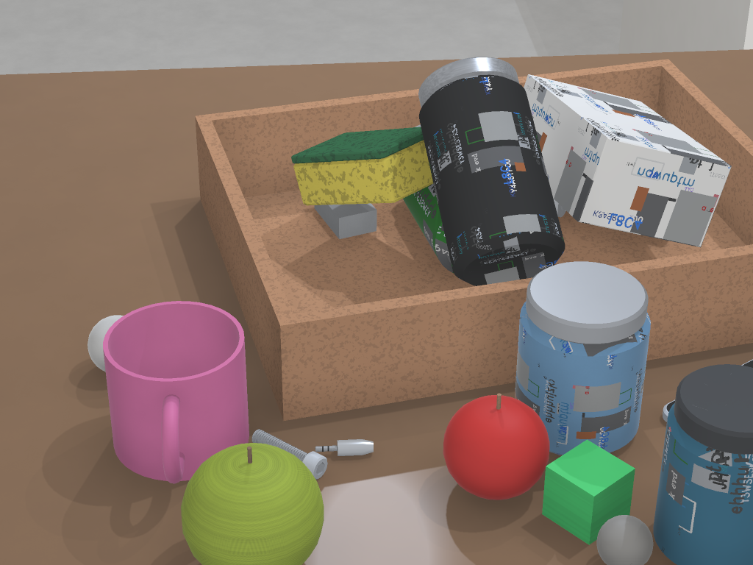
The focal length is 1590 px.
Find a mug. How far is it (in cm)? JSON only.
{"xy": [180, 408], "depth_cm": 95.1}
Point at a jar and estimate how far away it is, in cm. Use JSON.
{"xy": [488, 172], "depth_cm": 105.8}
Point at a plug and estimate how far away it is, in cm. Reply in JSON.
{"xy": [349, 447], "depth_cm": 99.6}
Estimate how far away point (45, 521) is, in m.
0.949
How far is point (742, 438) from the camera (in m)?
0.850
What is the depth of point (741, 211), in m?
1.213
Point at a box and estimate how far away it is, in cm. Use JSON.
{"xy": [623, 163], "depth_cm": 109.3}
